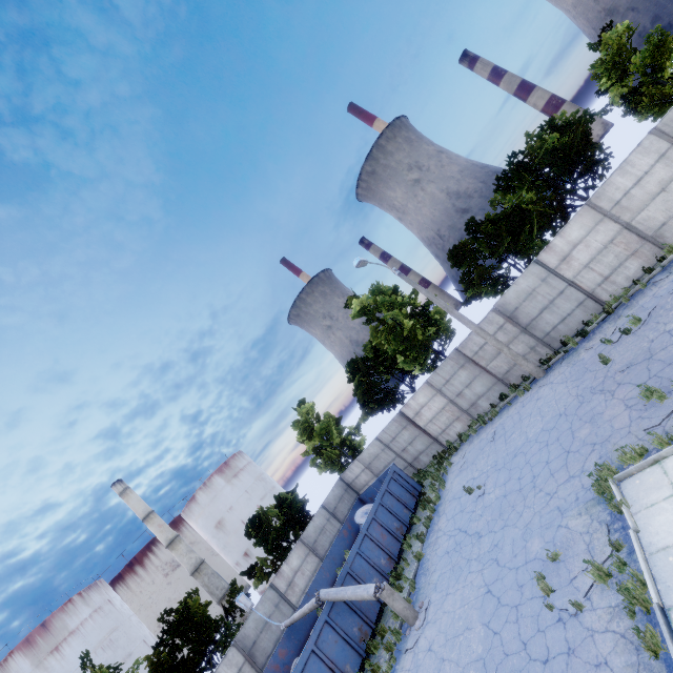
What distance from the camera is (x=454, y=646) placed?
29.9ft

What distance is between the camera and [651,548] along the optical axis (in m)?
6.41

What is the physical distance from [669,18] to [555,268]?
81.9 metres

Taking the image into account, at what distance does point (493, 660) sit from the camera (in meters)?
7.74

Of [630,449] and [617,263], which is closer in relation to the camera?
[630,449]

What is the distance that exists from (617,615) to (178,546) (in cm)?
5060

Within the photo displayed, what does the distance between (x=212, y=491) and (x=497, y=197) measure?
5292 cm

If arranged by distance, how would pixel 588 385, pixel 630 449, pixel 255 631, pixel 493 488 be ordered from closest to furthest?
pixel 630 449
pixel 588 385
pixel 493 488
pixel 255 631

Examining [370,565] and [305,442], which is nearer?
[370,565]

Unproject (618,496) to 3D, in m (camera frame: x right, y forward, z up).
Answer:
(6.40, 7.63, -3.64)

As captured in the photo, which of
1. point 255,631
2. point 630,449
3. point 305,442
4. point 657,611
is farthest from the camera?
point 305,442

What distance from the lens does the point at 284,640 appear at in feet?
49.3

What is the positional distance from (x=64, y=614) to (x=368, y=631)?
40.2m

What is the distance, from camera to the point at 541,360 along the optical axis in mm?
16547

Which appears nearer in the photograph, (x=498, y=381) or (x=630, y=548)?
(x=630, y=548)

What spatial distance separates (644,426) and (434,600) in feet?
27.8

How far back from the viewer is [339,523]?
23406 millimetres

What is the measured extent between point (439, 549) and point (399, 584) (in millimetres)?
2244

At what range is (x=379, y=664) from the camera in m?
11.4

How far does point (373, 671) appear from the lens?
11.2 m

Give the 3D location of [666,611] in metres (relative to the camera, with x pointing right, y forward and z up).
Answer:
(5.42, 5.53, -4.52)

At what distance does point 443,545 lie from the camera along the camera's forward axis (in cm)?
1338

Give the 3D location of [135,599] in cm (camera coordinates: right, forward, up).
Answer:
(-4002, 6688, -5235)
